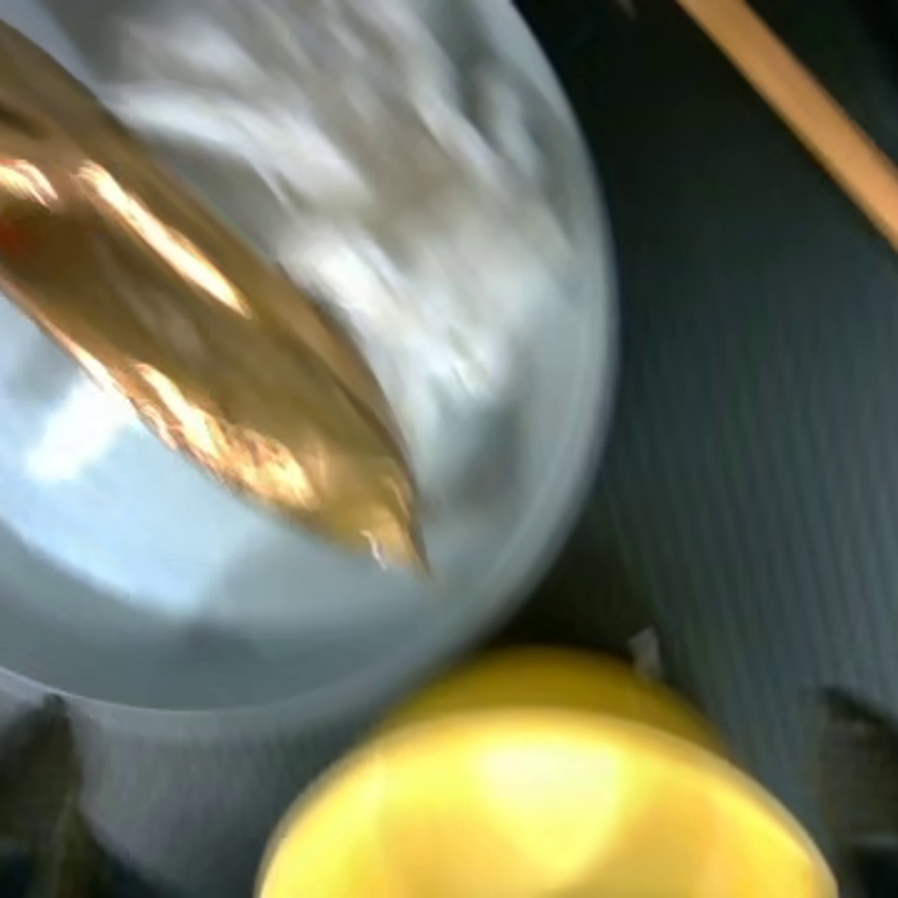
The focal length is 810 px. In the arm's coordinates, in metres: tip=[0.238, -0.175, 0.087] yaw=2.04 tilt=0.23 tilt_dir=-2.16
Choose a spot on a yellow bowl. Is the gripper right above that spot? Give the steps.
Yellow bowl: pixel (545, 786)
Spot straight below the gripper: (495, 490)
Offset right in the image ≈ 0.014 m
Offset up in the image ≈ -0.080 m
Image right, in the arm's axes = (cos(yaw), sin(yaw)) = (cos(2.04), sin(2.04)) = (-0.452, 0.892)
Image up, in the arm's axes = (-sin(yaw), cos(yaw)) = (-0.892, -0.452)
Move = offset right * image right + offset up * image up = 0.014 * (-0.452, 0.892) + (-0.080) * (-0.892, -0.452) = (0.065, 0.049) m
Target = tip + move = (0.238, -0.175) + (0.065, 0.049) = (0.303, -0.126) m
Length of the move = sqrt(0.065^2 + 0.049^2) = 0.081 m
Lined up (within 0.02 m)? 0.081 >= 0.02, so no
